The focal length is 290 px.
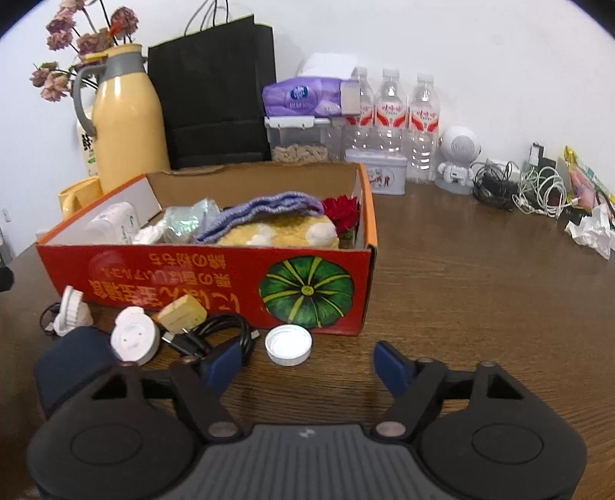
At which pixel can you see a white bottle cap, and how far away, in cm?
[288, 344], 18.1 cm

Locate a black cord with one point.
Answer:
(219,333)

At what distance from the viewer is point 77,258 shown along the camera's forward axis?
19.0 centimetres

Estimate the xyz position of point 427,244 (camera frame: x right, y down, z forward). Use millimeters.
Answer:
(139, -39, 312)

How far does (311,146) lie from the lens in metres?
0.43

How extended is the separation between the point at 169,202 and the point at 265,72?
0.943ft

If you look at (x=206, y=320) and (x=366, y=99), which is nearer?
(x=206, y=320)

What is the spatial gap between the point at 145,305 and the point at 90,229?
118 millimetres

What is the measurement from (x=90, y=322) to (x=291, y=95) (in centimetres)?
41.2

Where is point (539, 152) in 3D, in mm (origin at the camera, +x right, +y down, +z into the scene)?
(497, -269, 418)

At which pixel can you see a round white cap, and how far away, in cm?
(135, 340), 17.6 cm

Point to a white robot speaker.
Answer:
[459, 158]

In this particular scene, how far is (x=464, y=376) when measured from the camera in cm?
8.2

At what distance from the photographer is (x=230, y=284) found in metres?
0.18

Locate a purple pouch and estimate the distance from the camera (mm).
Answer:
(265, 212), 197 mm

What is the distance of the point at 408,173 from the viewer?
51.3cm

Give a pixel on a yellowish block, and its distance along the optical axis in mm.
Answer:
[181, 314], 186 mm

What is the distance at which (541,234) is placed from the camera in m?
0.35

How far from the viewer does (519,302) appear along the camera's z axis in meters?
0.22

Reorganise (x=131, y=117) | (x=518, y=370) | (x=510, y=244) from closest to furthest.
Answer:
(x=518, y=370), (x=510, y=244), (x=131, y=117)

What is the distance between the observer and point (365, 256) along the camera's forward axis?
0.517ft

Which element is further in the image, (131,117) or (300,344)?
(131,117)

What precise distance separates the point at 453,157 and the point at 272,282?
0.48 metres
